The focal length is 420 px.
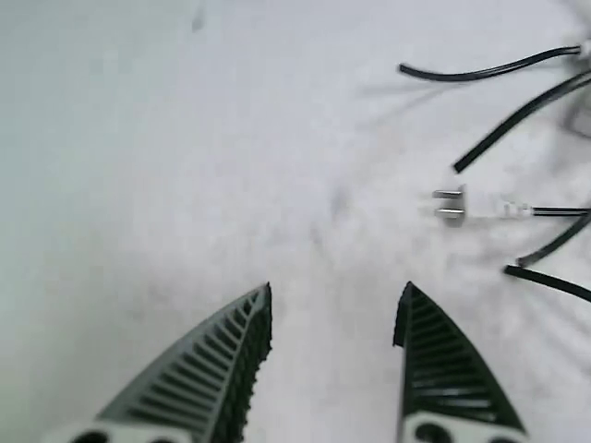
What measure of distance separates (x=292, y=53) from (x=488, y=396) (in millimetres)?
274

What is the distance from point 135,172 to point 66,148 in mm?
62

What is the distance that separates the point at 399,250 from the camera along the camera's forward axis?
0.23 metres

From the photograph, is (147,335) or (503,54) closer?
(147,335)

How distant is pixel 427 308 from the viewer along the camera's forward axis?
0.11 meters

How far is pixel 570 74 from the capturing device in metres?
0.26

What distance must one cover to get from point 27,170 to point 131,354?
164 mm

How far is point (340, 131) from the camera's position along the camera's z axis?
270 mm

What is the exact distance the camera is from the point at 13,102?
12.95 inches

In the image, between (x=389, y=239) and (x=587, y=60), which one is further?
(x=587, y=60)

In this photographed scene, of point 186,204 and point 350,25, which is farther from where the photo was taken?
point 350,25

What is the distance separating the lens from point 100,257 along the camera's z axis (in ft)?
0.85

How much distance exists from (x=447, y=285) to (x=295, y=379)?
0.304ft

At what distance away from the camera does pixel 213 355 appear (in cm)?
9.6

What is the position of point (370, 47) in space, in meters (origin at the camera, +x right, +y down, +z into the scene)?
(0.052, -0.124, 0.294)

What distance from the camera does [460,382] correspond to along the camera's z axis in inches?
3.48

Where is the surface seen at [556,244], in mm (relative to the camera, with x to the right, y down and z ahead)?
(134, 11, 217)

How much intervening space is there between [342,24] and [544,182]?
0.18 metres

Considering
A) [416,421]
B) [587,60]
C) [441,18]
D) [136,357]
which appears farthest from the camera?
[441,18]

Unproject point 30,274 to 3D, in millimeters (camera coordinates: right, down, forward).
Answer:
(-168, 32, 263)

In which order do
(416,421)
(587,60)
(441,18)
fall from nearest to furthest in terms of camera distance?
(416,421), (587,60), (441,18)

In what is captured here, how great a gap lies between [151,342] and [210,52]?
21.4 cm

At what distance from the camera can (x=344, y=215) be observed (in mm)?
245
